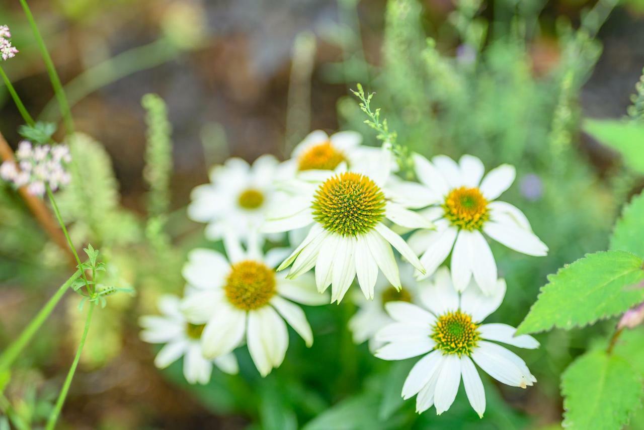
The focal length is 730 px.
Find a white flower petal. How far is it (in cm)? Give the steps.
Position in the image: (342, 268)
Endpoints: (337, 301), (348, 236)
Size in the image = √((348 - 337)² + (301 - 236)²) = 66 px
True size ≈ 3.5 cm
Depth = focal length · true size / size in the image = 730 · 3.5 / 66 = 38.7 cm
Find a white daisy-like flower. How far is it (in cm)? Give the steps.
Position in the image: (351, 226)
Endpoints: (277, 268), (427, 192)
Size in the image = √((427 - 277)² + (268 - 192)²) = 168 px
True size ≈ 9.0 cm
Depth = focal length · true size / size in the image = 730 · 9.0 / 168 = 39.1 cm
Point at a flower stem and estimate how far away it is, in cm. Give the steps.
Position in the image: (66, 235)
Endpoints: (46, 186), (91, 291)
Size in the image = √((91 - 46)² + (291 - 186)²) = 114 px
True size ≈ 5.9 cm
Depth = focal length · true size / size in the image = 730 · 5.9 / 114 = 37.8 cm
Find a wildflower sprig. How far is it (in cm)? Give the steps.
Position in the image: (384, 131)
Endpoints: (357, 84), (412, 174)
Size in the image = √((412 - 357)² + (174 - 84)²) = 105 px
True size ≈ 5.9 cm
Depth = focal length · true size / size in the image = 730 · 5.9 / 105 = 41.0 cm
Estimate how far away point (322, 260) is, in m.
0.381
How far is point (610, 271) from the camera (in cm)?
36.7
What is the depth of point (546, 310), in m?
0.353
